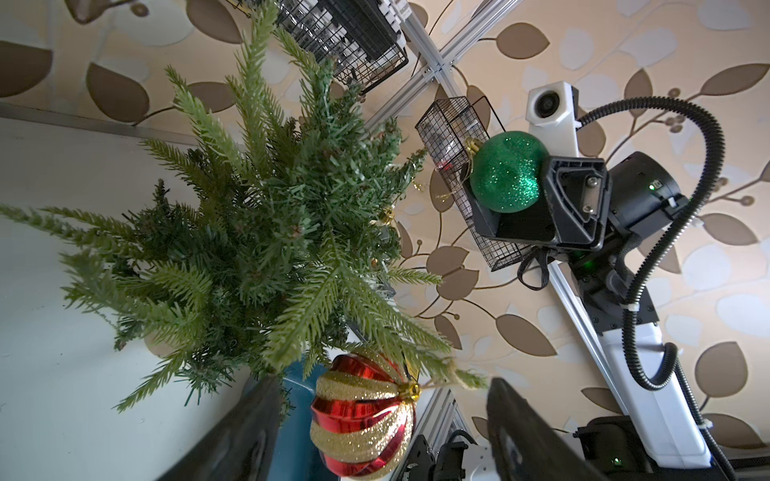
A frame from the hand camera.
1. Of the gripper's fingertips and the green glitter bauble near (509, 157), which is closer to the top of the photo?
the green glitter bauble near (509, 157)
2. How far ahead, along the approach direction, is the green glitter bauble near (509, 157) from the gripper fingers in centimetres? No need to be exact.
15cm
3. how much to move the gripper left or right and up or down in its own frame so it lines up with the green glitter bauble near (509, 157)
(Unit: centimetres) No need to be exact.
right: 10cm, then up: 5cm
